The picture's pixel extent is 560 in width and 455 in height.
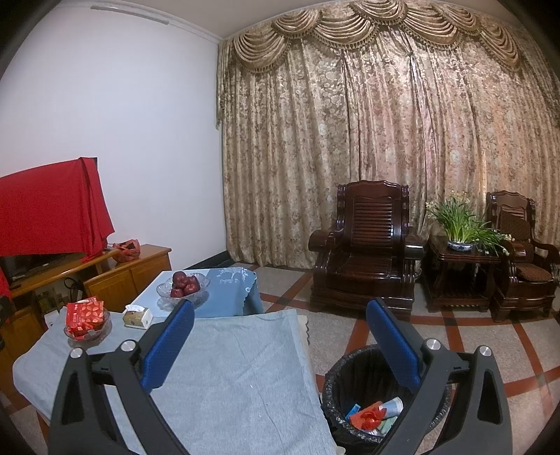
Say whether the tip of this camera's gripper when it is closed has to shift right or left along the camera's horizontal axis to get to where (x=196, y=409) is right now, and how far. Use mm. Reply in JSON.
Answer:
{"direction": "left", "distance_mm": 212}

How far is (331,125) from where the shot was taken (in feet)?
6.572

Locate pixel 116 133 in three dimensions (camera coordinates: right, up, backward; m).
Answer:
(-1.519, 0.968, -1.375)

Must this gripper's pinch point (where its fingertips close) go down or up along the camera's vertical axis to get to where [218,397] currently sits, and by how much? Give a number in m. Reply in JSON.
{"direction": "down", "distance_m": 0.373}

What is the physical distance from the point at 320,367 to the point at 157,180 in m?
2.187

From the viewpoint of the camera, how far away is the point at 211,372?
51.5 cm

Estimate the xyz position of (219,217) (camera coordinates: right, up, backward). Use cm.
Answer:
(-81.9, 28.4, -282.4)

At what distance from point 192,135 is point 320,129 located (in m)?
1.512

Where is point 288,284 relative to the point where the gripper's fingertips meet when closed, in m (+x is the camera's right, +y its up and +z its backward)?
(0.084, -0.433, -2.063)

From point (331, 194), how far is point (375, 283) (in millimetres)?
1132

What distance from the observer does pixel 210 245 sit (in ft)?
8.871

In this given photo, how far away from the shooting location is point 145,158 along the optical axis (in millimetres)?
1742

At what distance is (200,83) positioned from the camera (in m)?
2.192

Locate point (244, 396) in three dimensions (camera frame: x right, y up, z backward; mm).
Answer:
(-91, -403, -436)

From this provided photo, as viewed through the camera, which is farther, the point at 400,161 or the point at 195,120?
the point at 195,120

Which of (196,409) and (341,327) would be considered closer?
(196,409)

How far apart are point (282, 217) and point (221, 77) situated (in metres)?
2.269

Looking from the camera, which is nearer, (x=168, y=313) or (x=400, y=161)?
(x=168, y=313)

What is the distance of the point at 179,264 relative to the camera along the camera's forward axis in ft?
7.370

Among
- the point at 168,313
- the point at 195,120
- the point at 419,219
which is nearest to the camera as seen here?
the point at 168,313

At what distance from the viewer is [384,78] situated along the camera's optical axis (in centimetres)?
161.0

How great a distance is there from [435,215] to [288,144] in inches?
68.08

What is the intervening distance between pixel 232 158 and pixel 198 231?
1.057 meters

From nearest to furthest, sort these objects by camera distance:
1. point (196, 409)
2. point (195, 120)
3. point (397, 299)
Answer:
point (196, 409) < point (397, 299) < point (195, 120)

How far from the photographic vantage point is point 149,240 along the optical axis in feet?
6.154

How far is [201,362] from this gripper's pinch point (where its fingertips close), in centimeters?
60.3

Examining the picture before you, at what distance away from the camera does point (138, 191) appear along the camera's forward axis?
1713 millimetres
